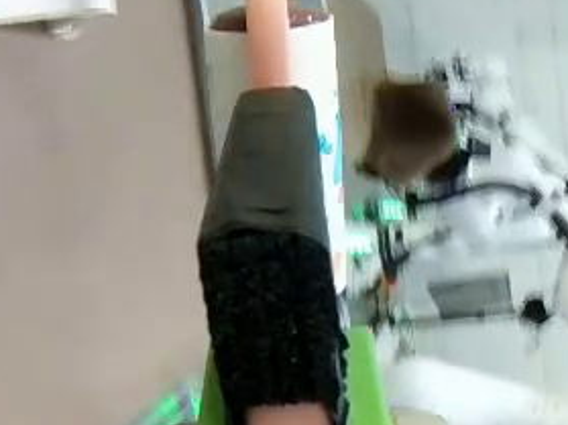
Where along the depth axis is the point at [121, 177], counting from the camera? Approximately 69.3 centimeters.
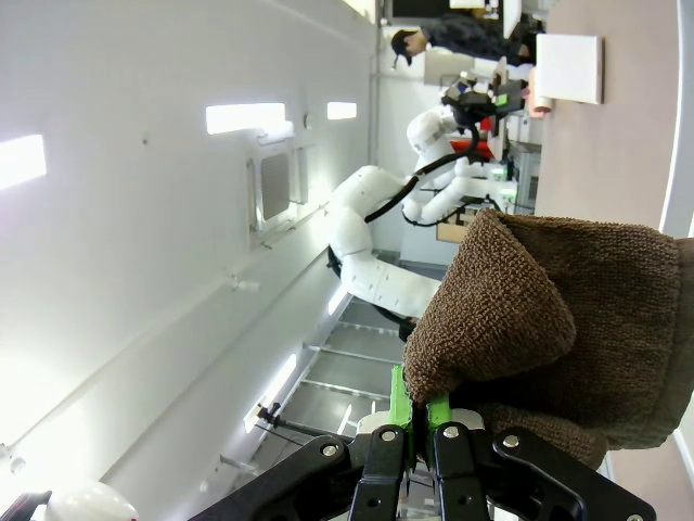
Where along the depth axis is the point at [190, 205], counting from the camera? Approximately 229.7 centimeters.
